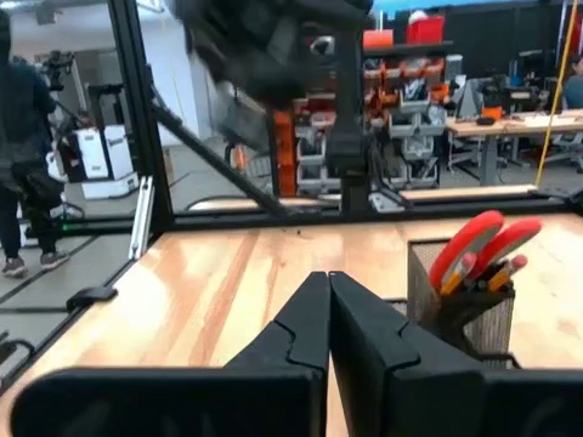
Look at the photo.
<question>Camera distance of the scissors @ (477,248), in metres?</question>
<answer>0.25 metres</answer>
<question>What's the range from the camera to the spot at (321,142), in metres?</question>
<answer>2.27 metres</answer>
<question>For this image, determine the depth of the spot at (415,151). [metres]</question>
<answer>2.16 metres</answer>
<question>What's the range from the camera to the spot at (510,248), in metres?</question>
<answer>0.25 metres</answer>
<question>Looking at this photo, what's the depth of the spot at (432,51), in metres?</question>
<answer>2.03 metres</answer>
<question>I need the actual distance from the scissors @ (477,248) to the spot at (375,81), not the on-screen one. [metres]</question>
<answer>2.06 metres</answer>
